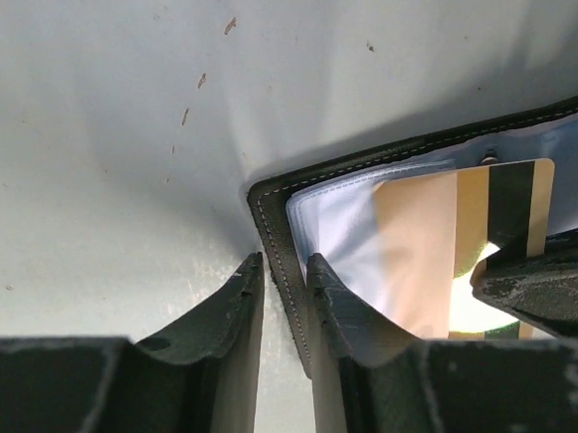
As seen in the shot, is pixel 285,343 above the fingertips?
No.
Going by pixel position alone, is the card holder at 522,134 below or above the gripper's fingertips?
In the picture, the card holder at 522,134 is above the gripper's fingertips.
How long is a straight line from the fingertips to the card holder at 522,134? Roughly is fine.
From the fingertips, the distance to the card holder at 522,134 comes to 90 mm.
